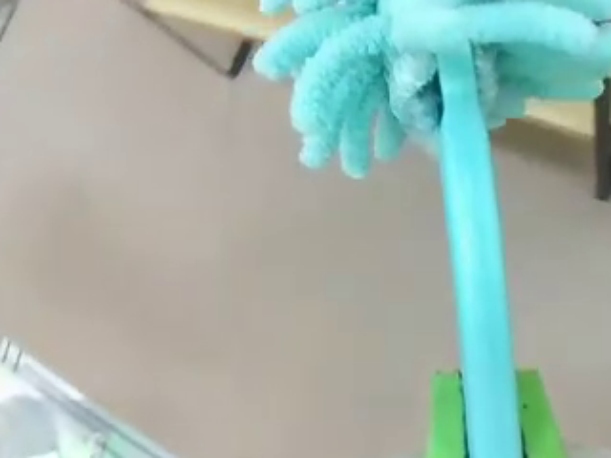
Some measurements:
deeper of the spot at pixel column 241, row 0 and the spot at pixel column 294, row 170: spot at pixel column 294, row 170
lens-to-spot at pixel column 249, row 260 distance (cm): 65.9
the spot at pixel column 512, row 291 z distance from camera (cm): 55.6
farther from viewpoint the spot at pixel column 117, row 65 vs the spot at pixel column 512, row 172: spot at pixel column 117, row 65
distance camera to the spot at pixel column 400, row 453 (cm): 57.1
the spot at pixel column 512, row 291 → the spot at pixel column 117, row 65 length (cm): 50.5
